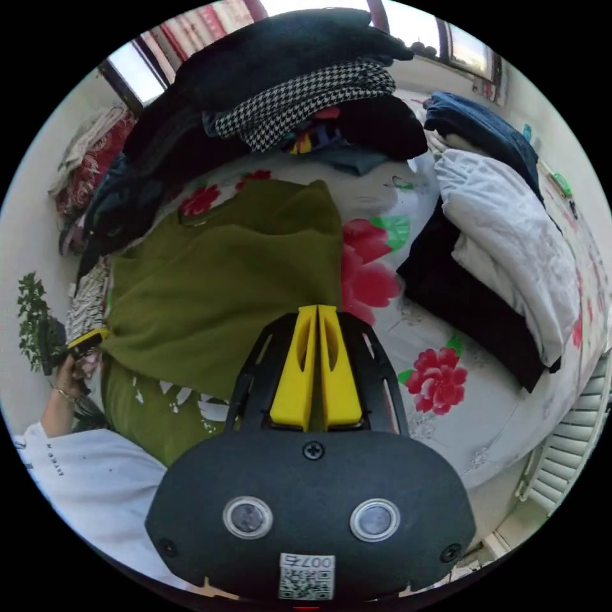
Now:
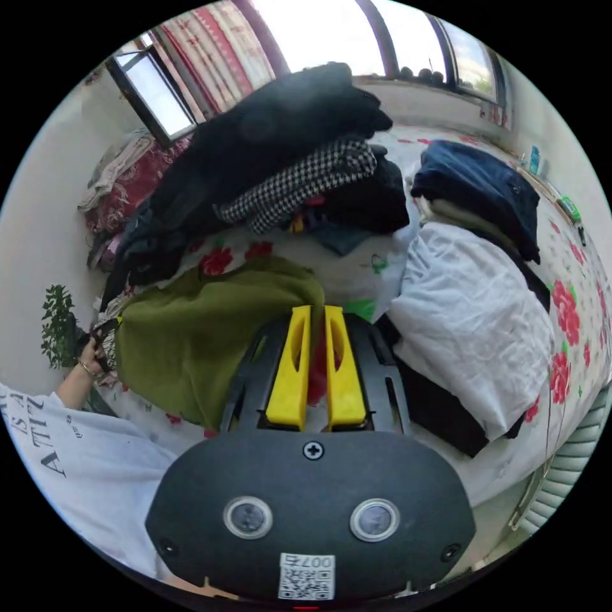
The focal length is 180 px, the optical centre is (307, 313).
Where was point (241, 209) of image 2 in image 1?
[238, 120]
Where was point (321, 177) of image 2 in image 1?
[335, 89]
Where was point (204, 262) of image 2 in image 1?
[185, 206]
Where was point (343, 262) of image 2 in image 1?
[362, 181]
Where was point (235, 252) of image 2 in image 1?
[223, 187]
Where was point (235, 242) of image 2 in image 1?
[223, 178]
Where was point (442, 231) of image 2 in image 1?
[466, 154]
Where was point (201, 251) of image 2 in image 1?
[180, 197]
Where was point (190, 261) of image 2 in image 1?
[168, 208]
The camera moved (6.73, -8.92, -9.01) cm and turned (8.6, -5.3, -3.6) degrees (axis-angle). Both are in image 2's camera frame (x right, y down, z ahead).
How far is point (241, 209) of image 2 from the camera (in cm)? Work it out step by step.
Match in image 1: (238, 120)
Lens distortion: too large to triangulate
Depth ≈ 33.4 cm
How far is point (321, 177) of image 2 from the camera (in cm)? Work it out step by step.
Match in image 1: (335, 89)
Lens distortion: too large to triangulate
Depth ≈ 29.2 cm
